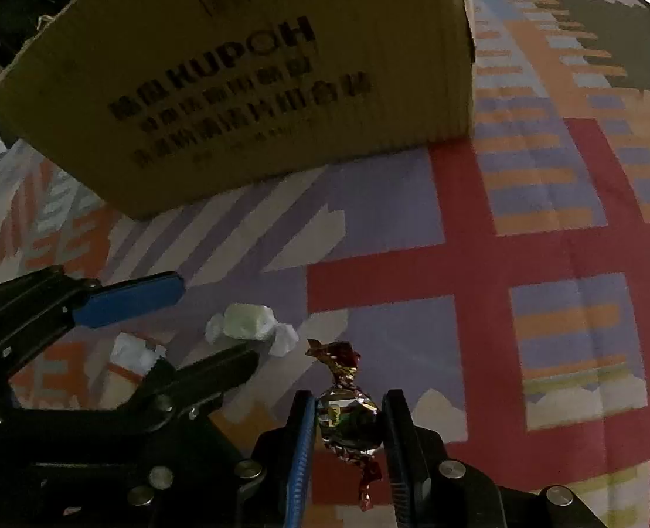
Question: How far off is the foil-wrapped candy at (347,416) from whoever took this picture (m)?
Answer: 0.11m

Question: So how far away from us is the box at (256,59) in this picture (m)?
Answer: 0.13m

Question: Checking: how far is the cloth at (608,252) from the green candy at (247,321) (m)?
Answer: 0.18m

